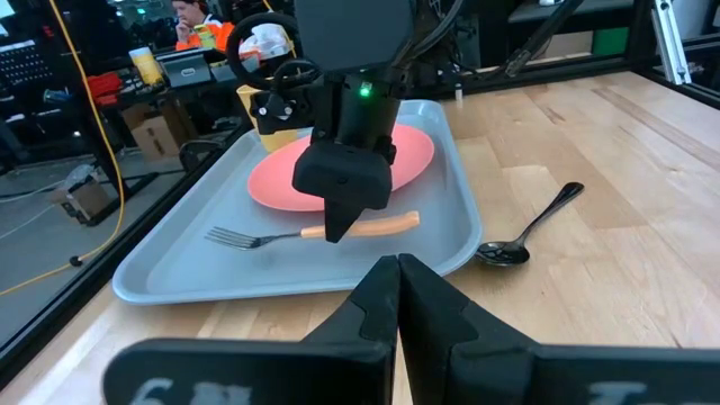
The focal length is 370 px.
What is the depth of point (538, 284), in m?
0.271
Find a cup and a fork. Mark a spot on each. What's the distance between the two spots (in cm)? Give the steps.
Cup: pixel (143, 60), depth ≈ 199.3 cm
Fork: pixel (394, 225), depth ≈ 29.8 cm
Gap in the image plane ≈ 149.0 cm
Depth gap = 199.3 - 29.8 = 169.5 cm
Straight-line distance = √(gap in the image plane² + depth gap²) = √(149.0² + 169.5²) = 225.7 cm
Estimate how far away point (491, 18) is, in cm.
98.9
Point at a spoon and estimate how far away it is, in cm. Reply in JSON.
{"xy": [501, 253], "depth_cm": 29.4}
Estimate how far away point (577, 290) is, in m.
0.258
